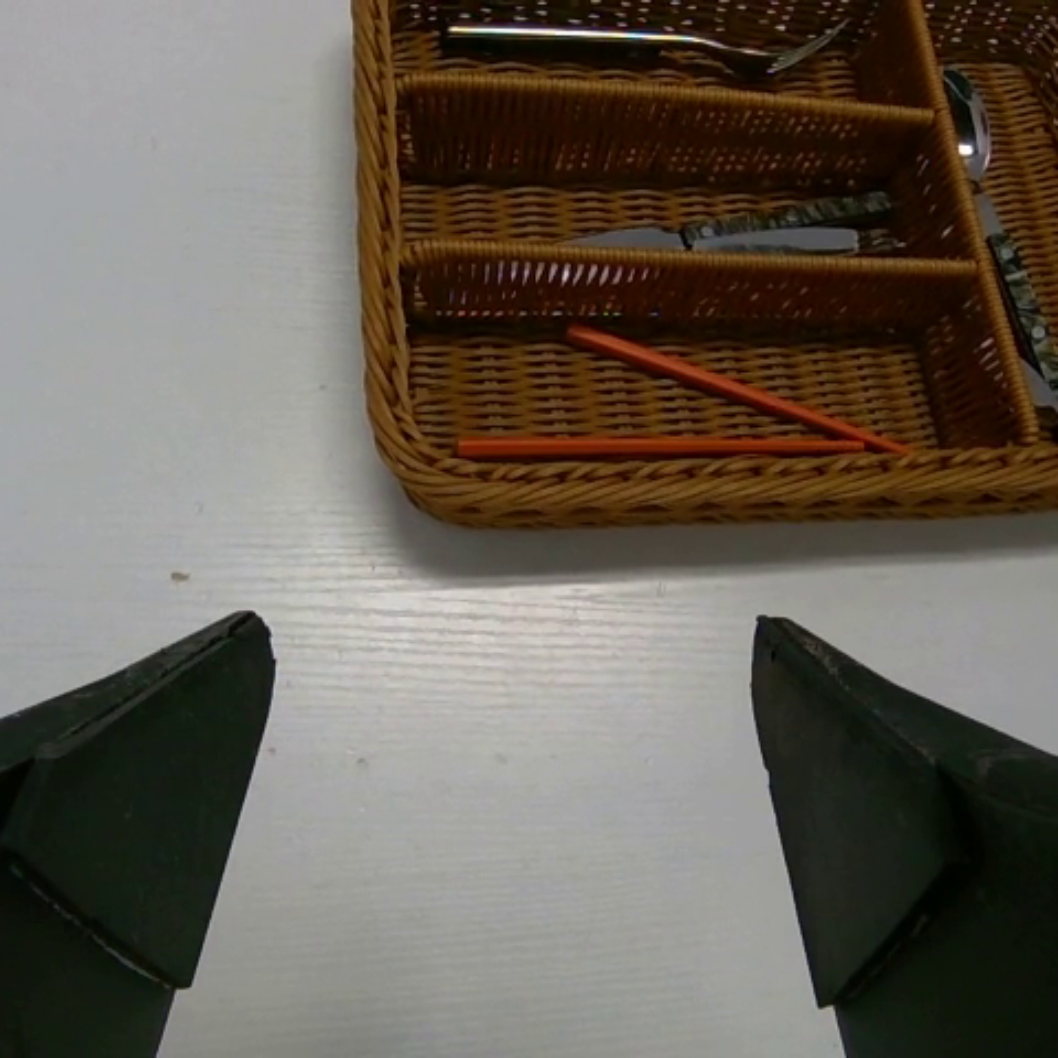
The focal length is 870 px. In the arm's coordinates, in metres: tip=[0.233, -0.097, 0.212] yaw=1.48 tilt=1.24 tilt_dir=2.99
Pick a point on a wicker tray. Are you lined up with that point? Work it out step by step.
Wicker tray: pixel (503, 159)
Spot straight below the gripper: (436, 754)
Error right in the picture ≈ 0.016 m
Error up in the picture ≈ 0.273 m
Picture right, in the arm's axes = (cos(yaw), sin(yaw)) = (cos(1.48), sin(1.48)) = (0.091, 0.996)
Picture up, in the arm's axes = (-sin(yaw), cos(yaw)) = (-0.996, 0.091)
Move = error right × picture right + error up × picture up = 0.016 × (0.091, 0.996) + 0.273 × (-0.996, 0.091) = (-0.270, 0.041) m
New position = tip + move = (0.233, -0.097) + (-0.270, 0.041) = (-0.037, -0.056) m
Distance to move = √((-0.270)² + 0.041²) = 0.273 m
Lined up (within 0.02 m)? 0.273 ≥ 0.02, so no
